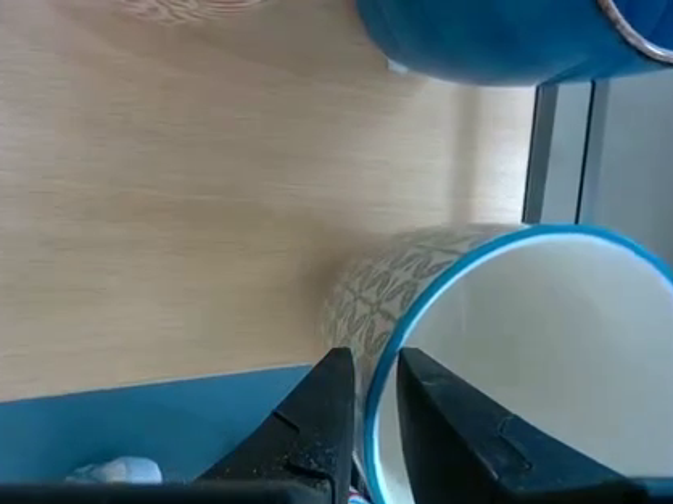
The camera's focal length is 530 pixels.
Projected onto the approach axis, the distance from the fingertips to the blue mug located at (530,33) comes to 2 in.
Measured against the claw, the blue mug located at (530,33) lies right.
